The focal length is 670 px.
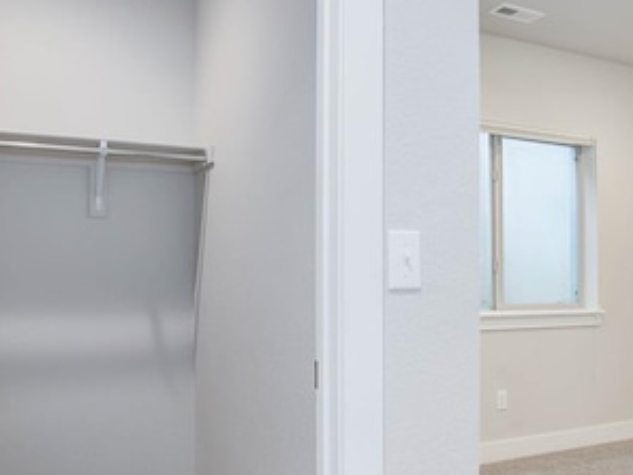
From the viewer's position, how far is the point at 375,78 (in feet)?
4.49

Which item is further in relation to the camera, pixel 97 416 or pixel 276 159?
pixel 97 416

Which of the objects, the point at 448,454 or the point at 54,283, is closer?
the point at 448,454

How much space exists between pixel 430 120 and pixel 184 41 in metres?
2.26

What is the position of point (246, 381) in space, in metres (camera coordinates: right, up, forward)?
(-0.24, -0.53, 2.48)

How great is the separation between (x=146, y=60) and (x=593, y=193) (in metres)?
2.89

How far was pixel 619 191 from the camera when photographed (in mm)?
4380

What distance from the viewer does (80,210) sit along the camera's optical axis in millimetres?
3207

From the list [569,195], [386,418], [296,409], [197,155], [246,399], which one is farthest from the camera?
[569,195]

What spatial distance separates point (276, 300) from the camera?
7.16 feet

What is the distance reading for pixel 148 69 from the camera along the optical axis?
3.33 metres

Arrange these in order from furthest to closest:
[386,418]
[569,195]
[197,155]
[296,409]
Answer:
1. [569,195]
2. [197,155]
3. [296,409]
4. [386,418]

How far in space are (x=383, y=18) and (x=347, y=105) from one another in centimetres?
20

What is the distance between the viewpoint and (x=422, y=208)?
139 centimetres

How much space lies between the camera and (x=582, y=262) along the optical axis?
14.4ft

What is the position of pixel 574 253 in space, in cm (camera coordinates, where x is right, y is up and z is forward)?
(179, -11, 444)

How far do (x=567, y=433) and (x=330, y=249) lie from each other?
11.3 ft

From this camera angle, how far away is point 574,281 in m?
4.42

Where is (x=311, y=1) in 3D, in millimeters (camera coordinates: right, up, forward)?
(-4, 678, 1989)

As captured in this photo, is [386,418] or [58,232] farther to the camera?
[58,232]

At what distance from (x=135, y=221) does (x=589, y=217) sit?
114 inches

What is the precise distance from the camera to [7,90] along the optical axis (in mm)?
3113

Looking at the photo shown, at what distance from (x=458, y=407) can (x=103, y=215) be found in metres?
2.26
